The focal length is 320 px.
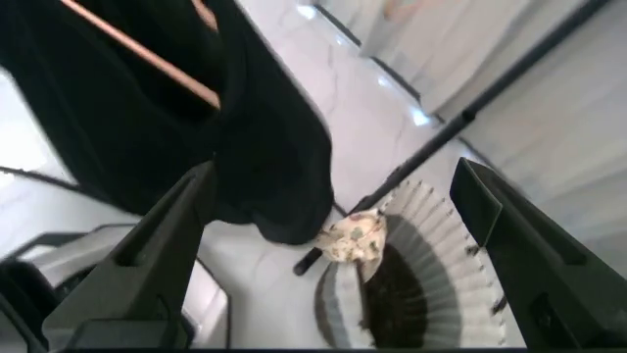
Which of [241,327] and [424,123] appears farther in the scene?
[424,123]

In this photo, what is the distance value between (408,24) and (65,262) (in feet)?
4.739

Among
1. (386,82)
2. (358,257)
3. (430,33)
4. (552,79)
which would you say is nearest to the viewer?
(358,257)

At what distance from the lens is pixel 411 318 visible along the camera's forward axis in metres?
0.957

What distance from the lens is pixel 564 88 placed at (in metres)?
1.047

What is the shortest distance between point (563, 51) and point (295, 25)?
1081 mm

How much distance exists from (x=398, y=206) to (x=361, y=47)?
0.925 metres

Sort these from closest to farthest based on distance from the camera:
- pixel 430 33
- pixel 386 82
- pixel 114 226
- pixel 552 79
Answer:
1. pixel 114 226
2. pixel 552 79
3. pixel 430 33
4. pixel 386 82

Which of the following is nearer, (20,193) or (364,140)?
(20,193)

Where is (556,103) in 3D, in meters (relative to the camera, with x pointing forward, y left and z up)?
(1.094, -0.858, 0.258)

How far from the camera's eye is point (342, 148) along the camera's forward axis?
4.300 feet

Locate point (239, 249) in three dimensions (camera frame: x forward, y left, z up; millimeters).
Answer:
(1055, 238, -240)

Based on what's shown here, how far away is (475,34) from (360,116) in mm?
531

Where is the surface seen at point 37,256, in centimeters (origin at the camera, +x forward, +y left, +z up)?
(72.3, 63.1, -18.2)

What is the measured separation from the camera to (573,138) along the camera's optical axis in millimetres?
1125

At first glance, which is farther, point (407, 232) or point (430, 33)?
point (430, 33)

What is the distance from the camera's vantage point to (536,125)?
1187 mm

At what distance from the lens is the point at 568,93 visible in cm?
104.9

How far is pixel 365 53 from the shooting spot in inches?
59.49

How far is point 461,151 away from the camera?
1462 mm

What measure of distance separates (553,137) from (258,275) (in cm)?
118.3

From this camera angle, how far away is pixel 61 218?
0.959m

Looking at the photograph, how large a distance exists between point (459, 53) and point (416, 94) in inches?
10.57
